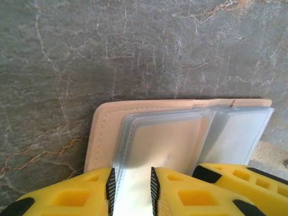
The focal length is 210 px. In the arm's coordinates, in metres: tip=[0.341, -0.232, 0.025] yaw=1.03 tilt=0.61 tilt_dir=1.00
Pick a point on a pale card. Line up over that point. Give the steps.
Pale card: pixel (167, 142)
Going straight down, the gripper lands at: (127, 170)
Offset right in the image ≈ 0.025 m
Offset up in the image ≈ 0.005 m
Image right, in the arm's axes = (cos(yaw), sin(yaw)) = (cos(1.03), sin(1.03)) = (0.515, 0.857)
Image up, in the arm's axes = (-sin(yaw), cos(yaw)) = (-0.857, 0.515)
Move = offset right × image right + offset up × image up = 0.025 × (0.515, 0.857) + 0.005 × (-0.857, 0.515) = (0.009, 0.024) m
New position = tip + move = (0.341, -0.232) + (0.009, 0.024) = (0.350, -0.208) m
Distance to move = √(0.009² + 0.024²) = 0.026 m
Lined up already (within 0.02 m)? 0.026 ≥ 0.02, so no
